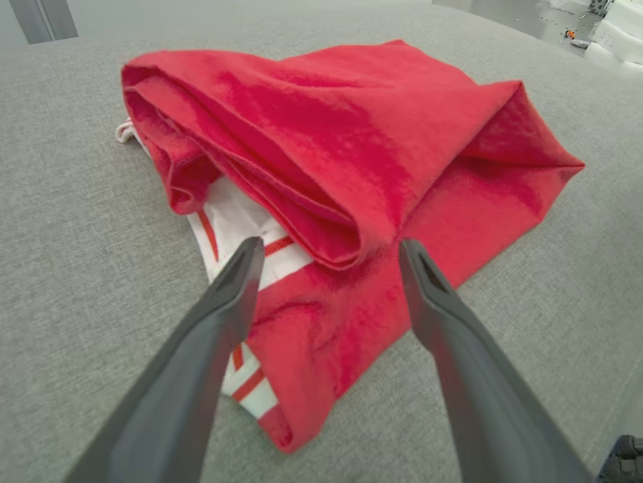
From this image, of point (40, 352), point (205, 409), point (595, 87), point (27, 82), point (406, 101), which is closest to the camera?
point (205, 409)

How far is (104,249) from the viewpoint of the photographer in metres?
0.133

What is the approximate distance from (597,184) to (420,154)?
18.4 cm

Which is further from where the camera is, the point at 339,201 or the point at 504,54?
the point at 504,54

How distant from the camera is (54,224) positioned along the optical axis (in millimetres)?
137

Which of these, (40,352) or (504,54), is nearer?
(40,352)

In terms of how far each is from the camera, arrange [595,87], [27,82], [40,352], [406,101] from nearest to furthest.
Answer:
1. [40,352]
2. [406,101]
3. [27,82]
4. [595,87]

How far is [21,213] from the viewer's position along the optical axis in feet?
0.451

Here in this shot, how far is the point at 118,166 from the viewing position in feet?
0.531

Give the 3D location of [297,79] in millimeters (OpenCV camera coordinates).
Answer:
(-11, -75, 148)

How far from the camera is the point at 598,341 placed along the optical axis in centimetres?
15.8

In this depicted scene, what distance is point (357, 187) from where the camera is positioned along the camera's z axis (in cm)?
12.2

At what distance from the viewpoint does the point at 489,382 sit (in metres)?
0.062

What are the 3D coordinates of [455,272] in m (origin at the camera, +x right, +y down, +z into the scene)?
(0.062, 0.014, 0.152)

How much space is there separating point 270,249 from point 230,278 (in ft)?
0.107

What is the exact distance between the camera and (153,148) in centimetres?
12.5

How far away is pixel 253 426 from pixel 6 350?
8.7 cm

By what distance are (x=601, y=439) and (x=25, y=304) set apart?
0.233 meters

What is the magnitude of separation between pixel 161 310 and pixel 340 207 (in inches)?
3.05

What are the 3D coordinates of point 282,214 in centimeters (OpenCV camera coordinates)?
(-1.4, -1.0, 11.6)

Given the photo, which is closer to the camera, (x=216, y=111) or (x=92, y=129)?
(x=216, y=111)

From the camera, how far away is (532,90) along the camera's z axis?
11.88 inches

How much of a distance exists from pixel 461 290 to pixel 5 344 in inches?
7.05
